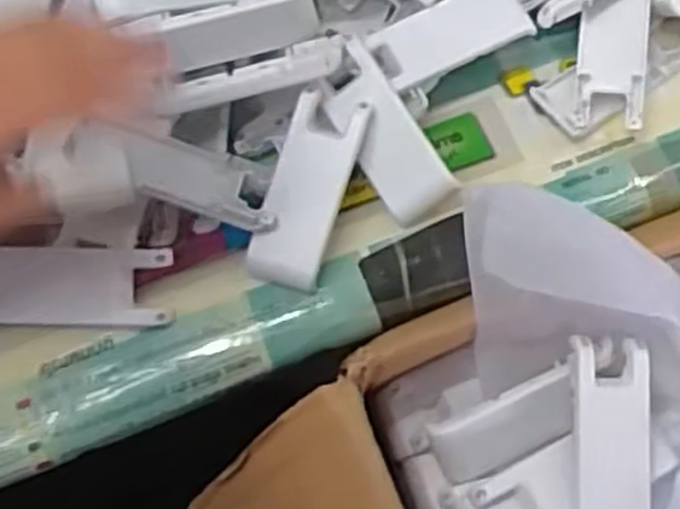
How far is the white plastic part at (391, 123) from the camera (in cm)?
47.0
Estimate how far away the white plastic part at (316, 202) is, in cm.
45.9
